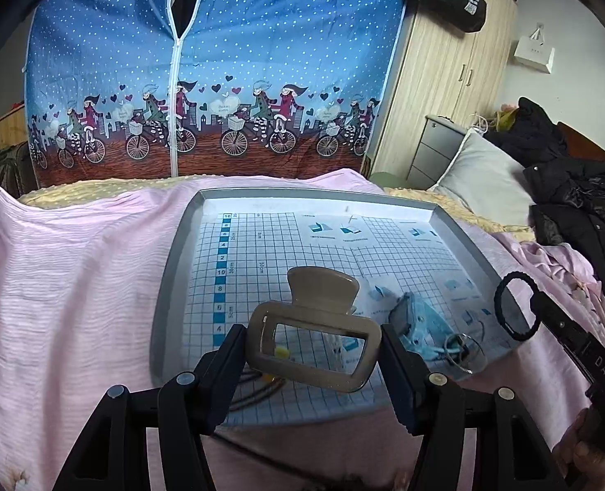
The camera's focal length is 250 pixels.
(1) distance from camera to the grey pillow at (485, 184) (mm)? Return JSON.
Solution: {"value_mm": 574}
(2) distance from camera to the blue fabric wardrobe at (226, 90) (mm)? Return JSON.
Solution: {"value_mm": 682}
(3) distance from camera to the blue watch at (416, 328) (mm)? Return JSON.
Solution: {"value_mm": 166}
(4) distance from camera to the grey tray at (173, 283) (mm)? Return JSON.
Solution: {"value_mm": 190}
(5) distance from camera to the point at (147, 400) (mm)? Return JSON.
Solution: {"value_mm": 59}
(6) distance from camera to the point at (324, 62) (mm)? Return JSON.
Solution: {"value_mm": 691}
